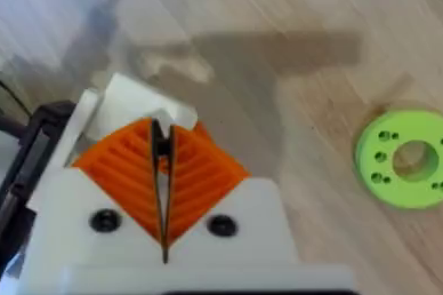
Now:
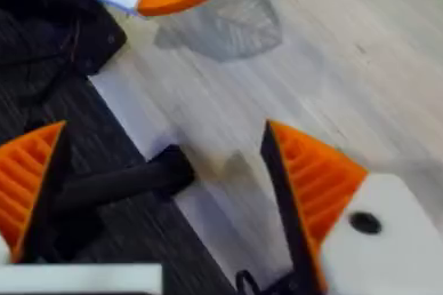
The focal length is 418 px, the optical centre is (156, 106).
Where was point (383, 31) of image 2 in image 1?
[303, 202]
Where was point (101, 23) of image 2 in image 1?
hidden
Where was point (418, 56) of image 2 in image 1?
[329, 228]
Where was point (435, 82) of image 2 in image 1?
[339, 252]
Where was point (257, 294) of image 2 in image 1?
out of view
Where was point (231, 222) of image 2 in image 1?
out of view
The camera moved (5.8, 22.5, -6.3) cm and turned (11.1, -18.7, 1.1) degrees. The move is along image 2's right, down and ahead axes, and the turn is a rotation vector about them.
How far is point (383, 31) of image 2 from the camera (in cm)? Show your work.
Match in image 1: (303, 202)
Lens distortion: small
Corrected for the turn = (303, 202) rotated by (-11.1, 18.7, -1.1) degrees = (508, 319)
Disparity in y = 319 - 31 = 288 px
Pixels from centre = 319 - 106 = 213 px
Depth = (focal length · move down - pixels from centre · move ahead) / disparity = (418 · 22.5 - 213 · (-6.3)) / 288 = (9405 - (-1341.9)) / 288 = 10746.9 / 288 = 37.3 cm
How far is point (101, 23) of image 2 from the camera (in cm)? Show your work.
Match in image 1: hidden, so can't triangulate
Depth by eye ≈ 49.1 cm
